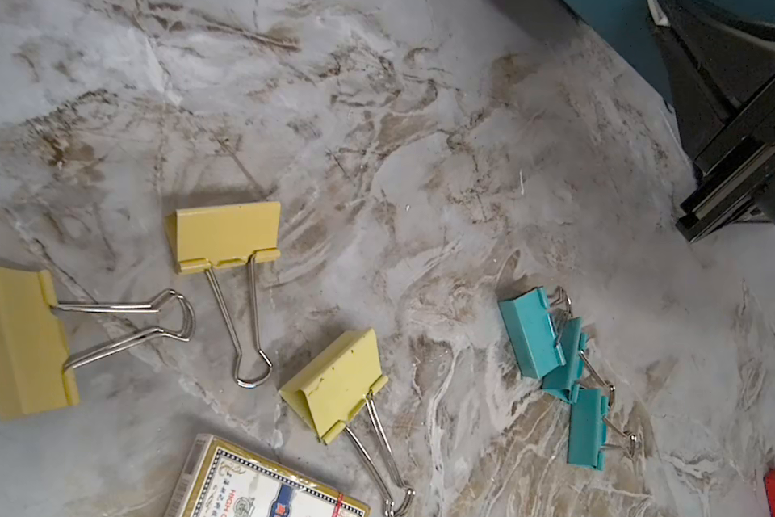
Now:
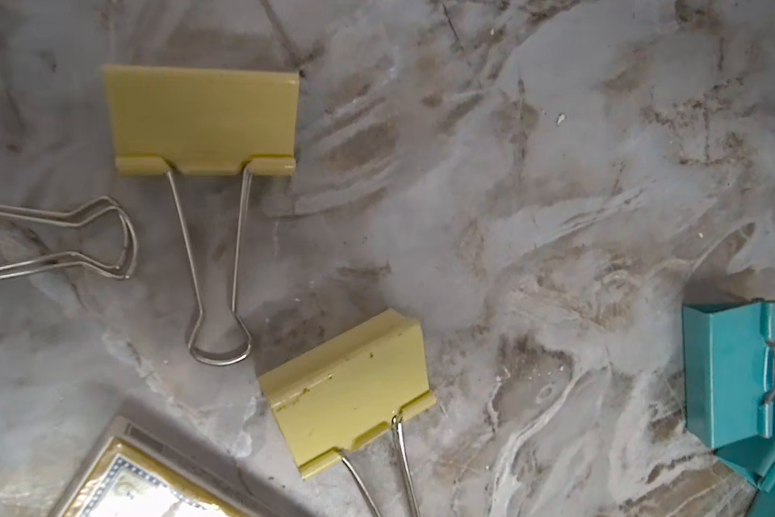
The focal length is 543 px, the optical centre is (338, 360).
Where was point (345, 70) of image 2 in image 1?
[291, 197]
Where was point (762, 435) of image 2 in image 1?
[561, 364]
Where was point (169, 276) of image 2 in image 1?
[213, 334]
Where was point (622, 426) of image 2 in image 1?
[488, 382]
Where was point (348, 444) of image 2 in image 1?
[346, 417]
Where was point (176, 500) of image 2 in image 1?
[256, 474]
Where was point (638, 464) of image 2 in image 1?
[503, 404]
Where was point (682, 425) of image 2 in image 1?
[519, 374]
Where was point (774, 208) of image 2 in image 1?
[525, 239]
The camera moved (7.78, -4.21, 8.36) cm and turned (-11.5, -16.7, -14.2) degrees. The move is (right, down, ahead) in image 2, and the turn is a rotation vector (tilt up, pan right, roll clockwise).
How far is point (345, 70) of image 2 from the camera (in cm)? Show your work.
Same point in image 1: (291, 197)
Lens distortion: small, but non-square pixels can throw off triangulation
Depth by eye ≈ 16.8 cm
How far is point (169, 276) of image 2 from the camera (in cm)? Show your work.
Same point in image 1: (213, 334)
Lens distortion: small
Corrected for the turn = (213, 334) rotated by (11.5, 16.7, 14.2) degrees = (395, 213)
Disparity in x = 395 - 169 = 226 px
Pixels from centre = 395 - 338 = 57 px
Depth = (focal length · move right - pixels from centre · move ahead) / disparity = (543 · 7.78 - 57 · 8.36) / 226 = (4224.54 - 476.52) / 226 = 3748.02 / 226 = 16.6 cm
